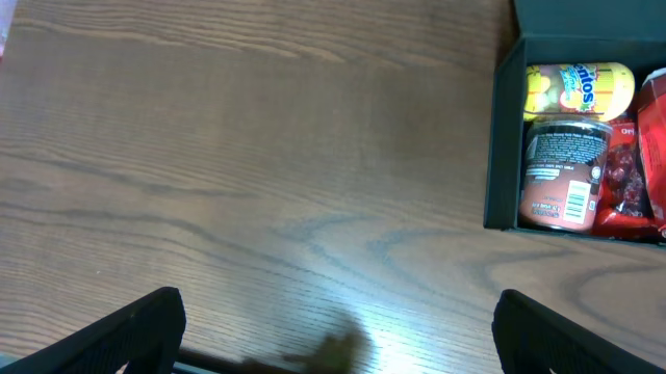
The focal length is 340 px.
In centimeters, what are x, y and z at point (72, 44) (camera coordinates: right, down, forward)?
(-37.9, -20.7, 48.1)

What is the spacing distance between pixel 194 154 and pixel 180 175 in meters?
0.032

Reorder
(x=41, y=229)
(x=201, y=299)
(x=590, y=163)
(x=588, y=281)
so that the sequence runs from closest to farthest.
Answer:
(x=590, y=163) → (x=588, y=281) → (x=201, y=299) → (x=41, y=229)

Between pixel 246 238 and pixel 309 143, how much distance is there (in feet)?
0.457

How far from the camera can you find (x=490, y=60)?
392 mm

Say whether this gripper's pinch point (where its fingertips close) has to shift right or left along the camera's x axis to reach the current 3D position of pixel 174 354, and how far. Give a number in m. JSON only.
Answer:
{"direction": "left", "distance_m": 0.044}

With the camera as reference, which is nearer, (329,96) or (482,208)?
(482,208)

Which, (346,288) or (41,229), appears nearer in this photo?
(346,288)

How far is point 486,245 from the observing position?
1.221 feet

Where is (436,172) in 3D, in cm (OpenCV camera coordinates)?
(11.6, -1.7, 38.8)

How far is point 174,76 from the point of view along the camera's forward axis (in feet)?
1.479

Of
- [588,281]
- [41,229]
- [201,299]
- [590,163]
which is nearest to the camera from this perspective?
[590,163]

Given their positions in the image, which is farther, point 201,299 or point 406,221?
point 201,299

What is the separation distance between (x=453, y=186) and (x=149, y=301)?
35.2 cm

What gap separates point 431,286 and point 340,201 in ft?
0.459

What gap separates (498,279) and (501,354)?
1.018 feet

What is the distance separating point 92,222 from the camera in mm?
447

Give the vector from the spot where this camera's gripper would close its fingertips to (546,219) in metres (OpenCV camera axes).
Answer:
(0.194, -0.004, 0.211)

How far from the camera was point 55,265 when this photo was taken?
1.472 feet

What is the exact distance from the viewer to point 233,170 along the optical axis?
1.393 feet

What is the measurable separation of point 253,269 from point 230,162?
13.6cm

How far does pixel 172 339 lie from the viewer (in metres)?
0.091

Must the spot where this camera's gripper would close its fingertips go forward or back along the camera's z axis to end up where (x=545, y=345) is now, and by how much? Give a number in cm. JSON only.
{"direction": "back", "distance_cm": 2.4}

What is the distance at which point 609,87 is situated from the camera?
314mm

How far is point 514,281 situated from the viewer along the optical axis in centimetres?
36.4

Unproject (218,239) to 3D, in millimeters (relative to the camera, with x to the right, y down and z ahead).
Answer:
(-145, 65, 418)

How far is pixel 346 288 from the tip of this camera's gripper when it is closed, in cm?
30.6
